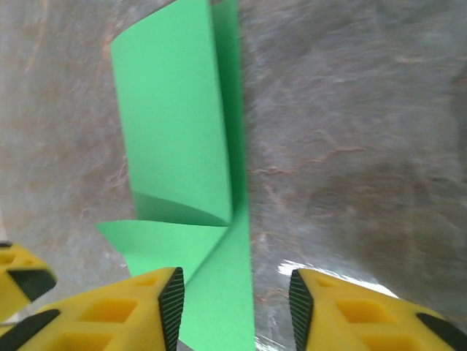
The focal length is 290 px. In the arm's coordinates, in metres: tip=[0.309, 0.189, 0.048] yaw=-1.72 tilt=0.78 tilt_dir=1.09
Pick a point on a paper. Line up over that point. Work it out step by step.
Paper: at (176, 61)
Going straight down, the gripper lands at: (291, 247)
Offset right in the picture ≈ -0.064 m
Offset up in the picture ≈ 0.077 m
Picture right, in the arm's axes = (cos(yaw), sin(yaw)) = (cos(-1.72), sin(-1.72)) = (-0.149, -0.989)
Picture up, in the arm's axes = (-sin(yaw), cos(yaw)) = (0.989, -0.149)
Move = offset right * picture right + offset up * picture up = -0.064 * (-0.149, -0.989) + 0.077 * (0.989, -0.149) = (0.086, 0.052) m
Target = tip + move = (0.309, 0.189) + (0.086, 0.052) = (0.395, 0.241) m
Length of the move = sqrt(0.086^2 + 0.052^2) = 0.100 m
Lined up before the move (within 0.02 m)? 0.100 >= 0.02, so no
